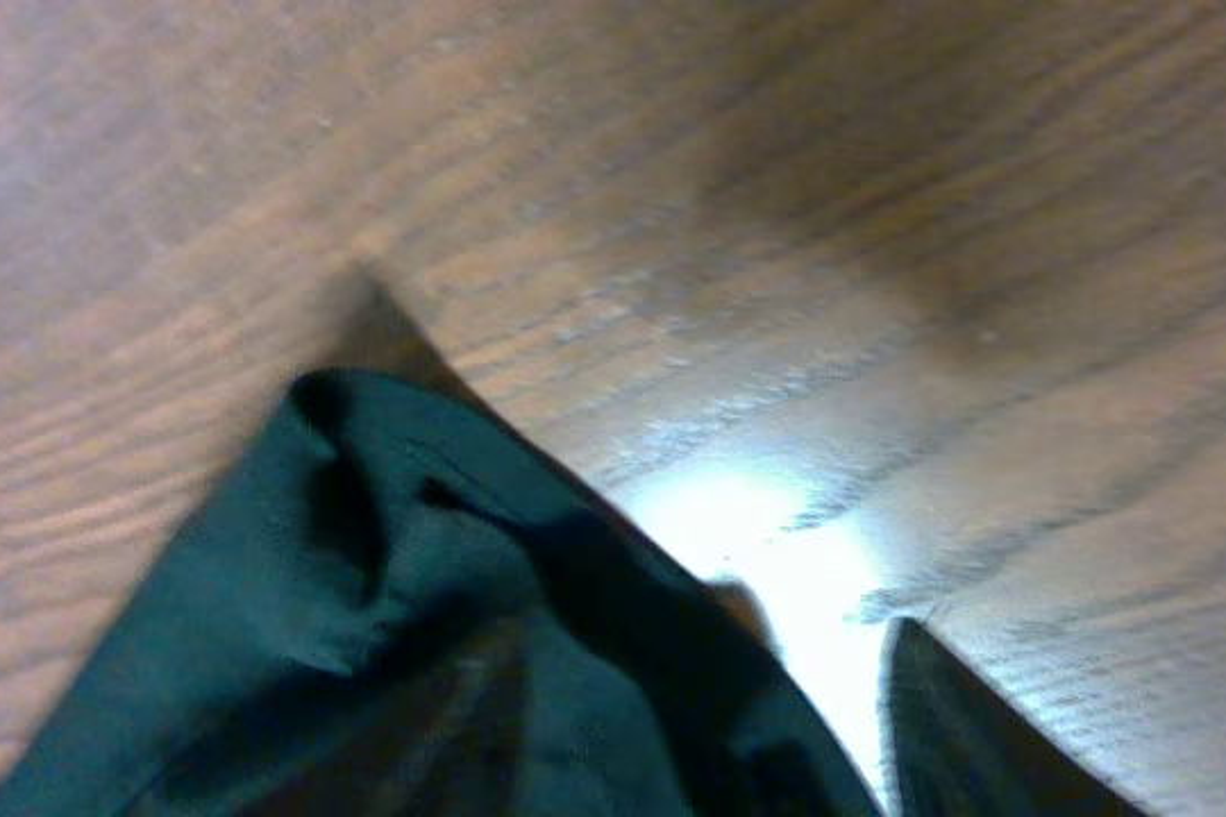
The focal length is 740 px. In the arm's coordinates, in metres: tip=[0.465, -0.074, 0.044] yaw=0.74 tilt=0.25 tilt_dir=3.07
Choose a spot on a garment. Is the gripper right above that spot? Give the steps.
Garment: pixel (409, 643)
Spot straight below the gripper: (755, 516)
Error right in the picture ≈ -0.076 m
Error up in the picture ≈ -0.035 m
Picture right, in the arm's axes = (cos(yaw), sin(yaw)) = (cos(0.74), sin(0.74)) = (0.738, 0.674)
Picture up, in the arm's axes = (-sin(yaw), cos(yaw)) = (-0.674, 0.738)
Move = error right * picture right + error up * picture up = -0.076 * (0.738, 0.674) + (-0.035) * (-0.674, 0.738) = (-0.032, -0.077) m
New position = tip + move = (0.465, -0.074) + (-0.032, -0.077) = (0.433, -0.151) m
Distance to move = sqrt((-0.032)^2 + (-0.077)^2) = 0.083 m
Lined up (within 0.02 m)? 0.083 >= 0.02, so no
